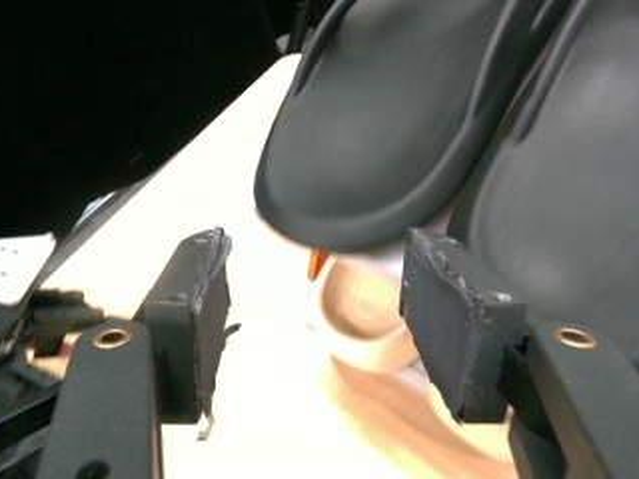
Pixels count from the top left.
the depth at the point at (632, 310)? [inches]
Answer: 5.7
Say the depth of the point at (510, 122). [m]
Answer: 0.192
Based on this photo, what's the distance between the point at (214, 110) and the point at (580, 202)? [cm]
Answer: 138.6
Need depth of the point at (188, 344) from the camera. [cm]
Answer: 7.0
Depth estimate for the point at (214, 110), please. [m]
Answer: 1.414
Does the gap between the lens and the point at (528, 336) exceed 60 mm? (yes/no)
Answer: yes
